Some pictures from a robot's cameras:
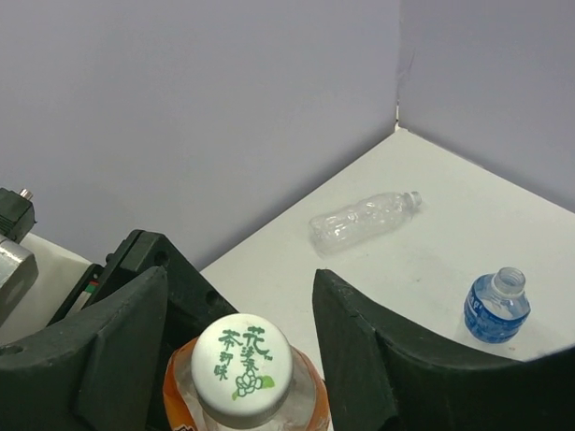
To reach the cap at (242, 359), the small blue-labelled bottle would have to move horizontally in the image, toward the left.
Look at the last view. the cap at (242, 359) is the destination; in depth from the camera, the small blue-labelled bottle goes closer
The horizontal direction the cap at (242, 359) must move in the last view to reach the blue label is right.
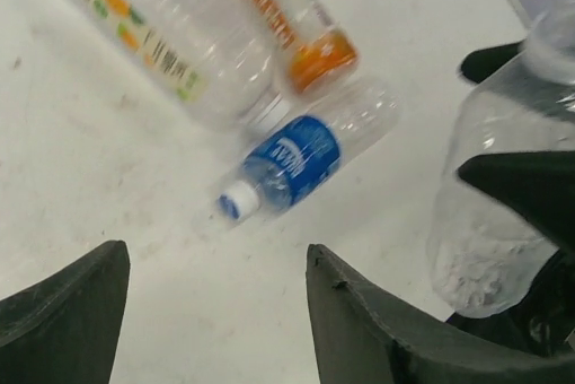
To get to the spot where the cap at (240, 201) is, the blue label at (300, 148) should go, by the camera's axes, 5.2 cm to the left, 4.6 cm down and 0.3 cm back.
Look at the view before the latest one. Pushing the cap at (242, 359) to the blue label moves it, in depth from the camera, farther
